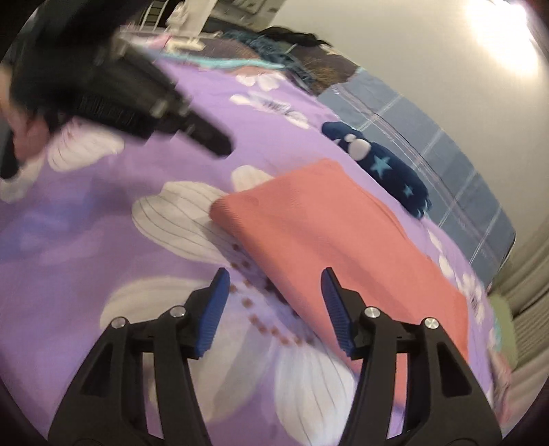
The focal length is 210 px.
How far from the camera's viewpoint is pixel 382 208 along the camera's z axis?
309mm

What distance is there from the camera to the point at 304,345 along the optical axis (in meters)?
0.12

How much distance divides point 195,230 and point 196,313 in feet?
0.25

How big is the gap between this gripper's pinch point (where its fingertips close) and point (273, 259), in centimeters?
1.6

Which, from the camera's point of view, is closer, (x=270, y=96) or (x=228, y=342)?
(x=228, y=342)

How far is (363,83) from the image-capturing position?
0.93 meters

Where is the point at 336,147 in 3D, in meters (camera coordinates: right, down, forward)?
(0.144, -0.165, 0.462)

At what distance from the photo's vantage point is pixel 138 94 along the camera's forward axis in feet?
0.21

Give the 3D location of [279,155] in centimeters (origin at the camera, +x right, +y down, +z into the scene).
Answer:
(0.5, -8.2, 27.4)

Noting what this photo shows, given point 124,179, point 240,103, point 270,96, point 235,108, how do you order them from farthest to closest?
point 270,96 > point 240,103 > point 235,108 > point 124,179

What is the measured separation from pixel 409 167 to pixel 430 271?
10.37 inches

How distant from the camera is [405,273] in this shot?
0.724 ft

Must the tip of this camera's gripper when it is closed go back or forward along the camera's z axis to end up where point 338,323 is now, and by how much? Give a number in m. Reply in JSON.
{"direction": "back", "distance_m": 0.051}

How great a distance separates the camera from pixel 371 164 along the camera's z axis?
0.46 meters

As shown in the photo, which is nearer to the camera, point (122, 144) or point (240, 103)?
point (122, 144)

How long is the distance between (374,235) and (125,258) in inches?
9.93

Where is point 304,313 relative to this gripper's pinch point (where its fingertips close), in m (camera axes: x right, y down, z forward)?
(0.019, 0.028, 0.002)

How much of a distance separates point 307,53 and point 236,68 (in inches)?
31.44

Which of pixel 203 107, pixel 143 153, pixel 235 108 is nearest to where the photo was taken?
pixel 143 153

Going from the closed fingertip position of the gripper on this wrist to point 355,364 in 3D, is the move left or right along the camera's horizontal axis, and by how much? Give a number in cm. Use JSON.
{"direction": "right", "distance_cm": 5.8}

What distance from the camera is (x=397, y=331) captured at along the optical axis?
0.06 metres

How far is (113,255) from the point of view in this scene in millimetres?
98

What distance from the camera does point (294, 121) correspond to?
17.12 inches

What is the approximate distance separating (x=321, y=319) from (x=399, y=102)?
48.78 inches

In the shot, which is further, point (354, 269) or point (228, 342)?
point (354, 269)

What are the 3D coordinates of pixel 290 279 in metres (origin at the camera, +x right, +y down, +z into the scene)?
(0.010, 0.043, 0.139)

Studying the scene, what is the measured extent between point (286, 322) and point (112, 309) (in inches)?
4.25
